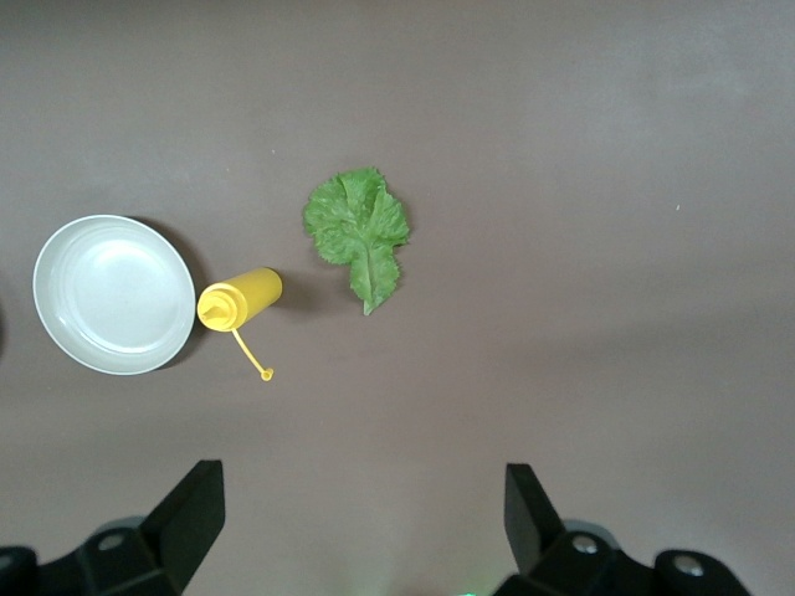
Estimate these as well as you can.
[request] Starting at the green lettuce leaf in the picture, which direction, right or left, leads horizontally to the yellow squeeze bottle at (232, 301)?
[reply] left
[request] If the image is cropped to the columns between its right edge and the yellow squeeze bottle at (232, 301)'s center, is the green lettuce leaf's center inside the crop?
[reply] yes
